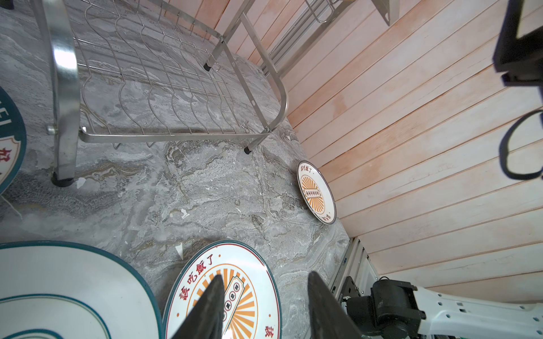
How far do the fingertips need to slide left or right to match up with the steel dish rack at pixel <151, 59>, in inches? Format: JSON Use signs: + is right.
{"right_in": -8.4}
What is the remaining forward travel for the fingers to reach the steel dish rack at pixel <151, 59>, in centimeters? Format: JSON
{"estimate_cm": 34.4}
